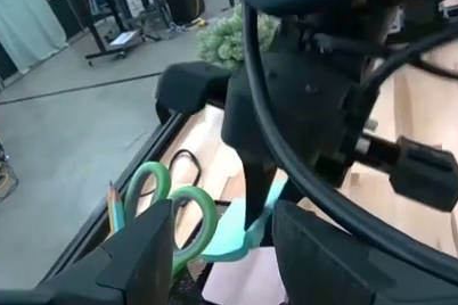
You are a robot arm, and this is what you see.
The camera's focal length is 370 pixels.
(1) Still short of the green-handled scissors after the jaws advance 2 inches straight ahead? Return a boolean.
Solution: True
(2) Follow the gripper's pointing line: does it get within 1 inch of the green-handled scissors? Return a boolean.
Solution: False
